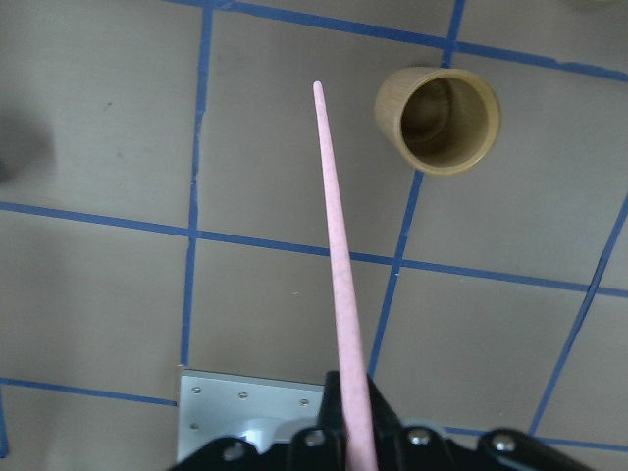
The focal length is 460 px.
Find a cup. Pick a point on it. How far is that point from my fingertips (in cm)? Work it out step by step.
Where the fingertips would meet: pixel (349, 399), depth ≈ 16.0 cm
Cup: pixel (437, 115), depth ≈ 46.3 cm
Forward = object depth - fingertip depth = 46.3 - 16.0 = 30.3 cm
Right of the fingertips ≈ 11.1 cm
Down from the fingertips ≈ -18.0 cm
Distance = √(forward² + right² + down²) = √(30.3² + 11.1² + (-18.0)²) = 36.9 cm
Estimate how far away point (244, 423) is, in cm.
60.6
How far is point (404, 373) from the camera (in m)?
0.593
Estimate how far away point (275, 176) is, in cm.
49.7
